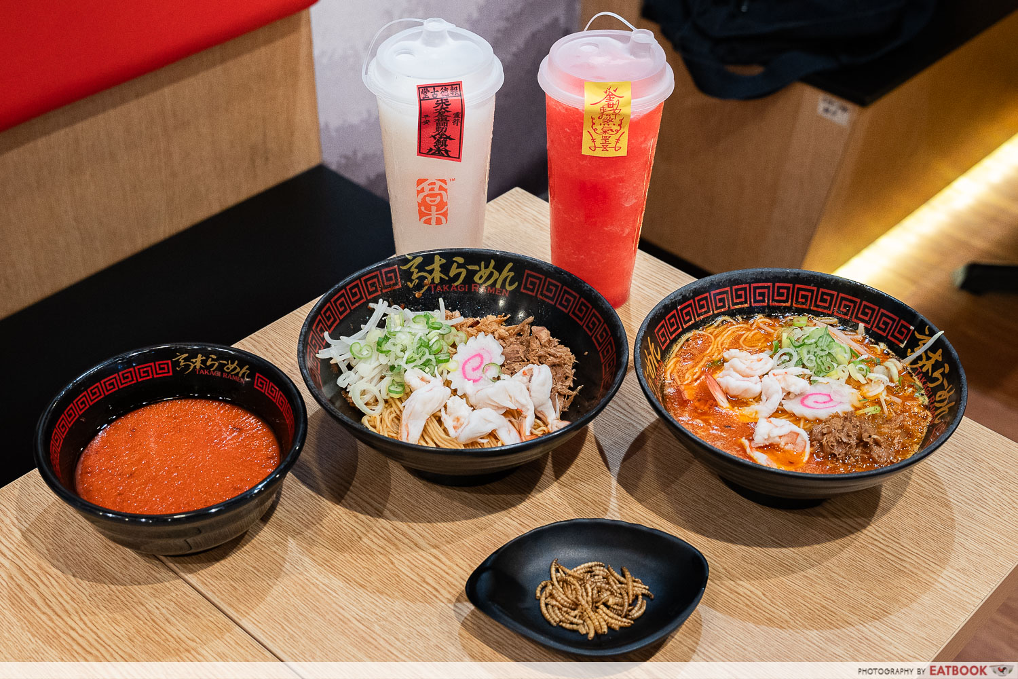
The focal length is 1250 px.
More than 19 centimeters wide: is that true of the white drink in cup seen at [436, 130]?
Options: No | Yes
No
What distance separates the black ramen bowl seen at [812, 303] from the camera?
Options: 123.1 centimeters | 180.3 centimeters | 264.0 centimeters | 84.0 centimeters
84.0 centimeters
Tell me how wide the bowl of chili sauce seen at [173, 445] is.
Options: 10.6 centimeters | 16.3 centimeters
16.3 centimeters
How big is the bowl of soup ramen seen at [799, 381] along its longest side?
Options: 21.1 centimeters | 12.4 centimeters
21.1 centimeters
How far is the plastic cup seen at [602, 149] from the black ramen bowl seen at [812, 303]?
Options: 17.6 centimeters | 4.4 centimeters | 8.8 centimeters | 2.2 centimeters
17.6 centimeters
